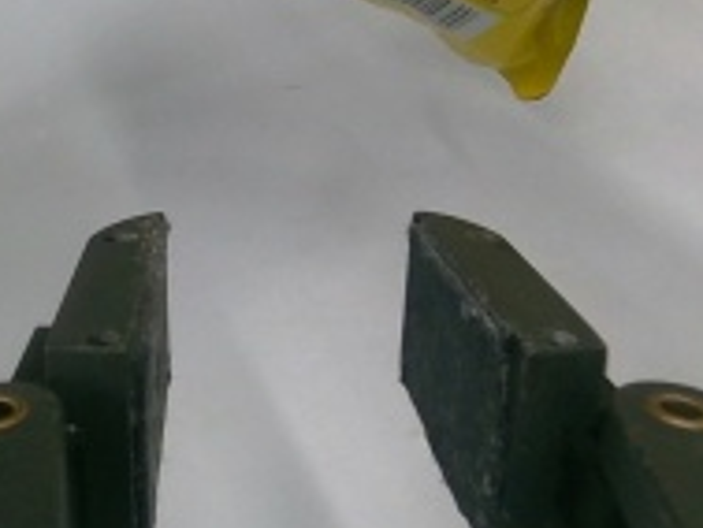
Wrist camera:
<question>Which is nearer to the camera, would you say: the spot at pixel [701, 295] or the spot at pixel [57, 455]? Answer in a sentence.</question>
<answer>Pretty sure it's the spot at pixel [57, 455].</answer>
<question>What's the distance to the spot at pixel [318, 146] from the camera position, in cm? Answer in a sentence.</question>
<answer>I'd estimate 23.5 cm.</answer>
<question>Along the viewing direction, how far away is the spot at pixel [660, 425], in cm? Answer in a sentence.</question>
<answer>I'd say 7.2 cm.</answer>
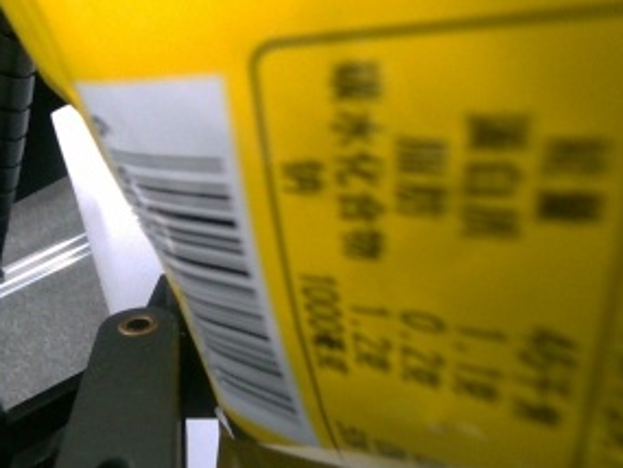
<question>What's the distance to the spot at pixel [3, 331] from the camera position, in cm? Answer in a sentence.</question>
<answer>I'd estimate 102.0 cm.</answer>
<question>Along the viewing direction, how far away is the spot at pixel [25, 355], in cm? Answer in a sentence.</question>
<answer>I'd say 97.2 cm.</answer>
